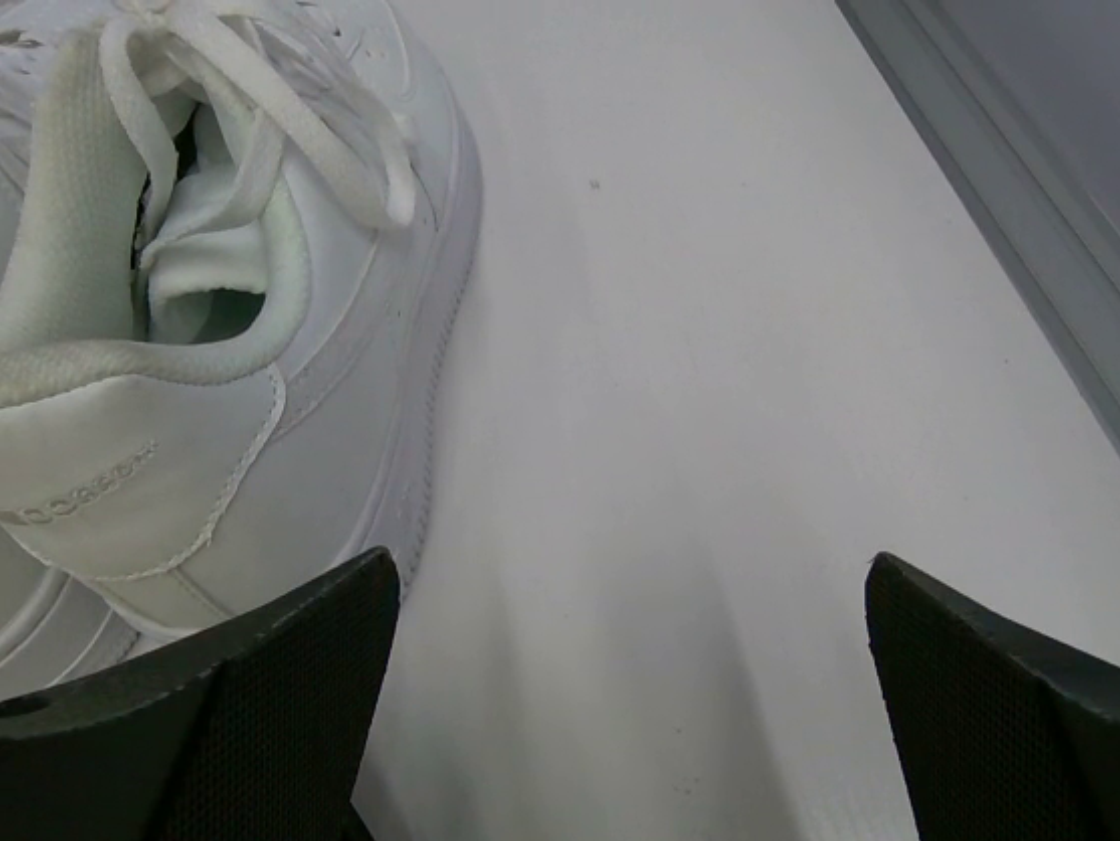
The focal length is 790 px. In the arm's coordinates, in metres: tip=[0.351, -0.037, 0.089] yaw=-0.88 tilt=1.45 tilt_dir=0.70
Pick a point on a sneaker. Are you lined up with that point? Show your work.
Sneaker: at (220, 357)
Where the gripper would land if it went straight down: (640, 693)
Gap right in the picture ≈ -0.078 m
Gap up in the picture ≈ 0.033 m
Picture right, in the arm's axes = (cos(yaw), sin(yaw)) = (cos(-0.88), sin(-0.88)) = (0.637, -0.771)
Picture up, in the arm's axes = (-sin(yaw), cos(yaw)) = (0.771, 0.637)
Move = gap right * picture right + gap up * picture up = -0.078 * (0.637, -0.771) + 0.033 * (0.771, 0.637) = (-0.024, 0.081) m
New position = tip + move = (0.351, -0.037) + (-0.024, 0.081) = (0.327, 0.044) m
Length of the move = sqrt((-0.024)^2 + 0.081^2) = 0.084 m
Lined up (within 0.02 m)? 0.084 >= 0.02, so no
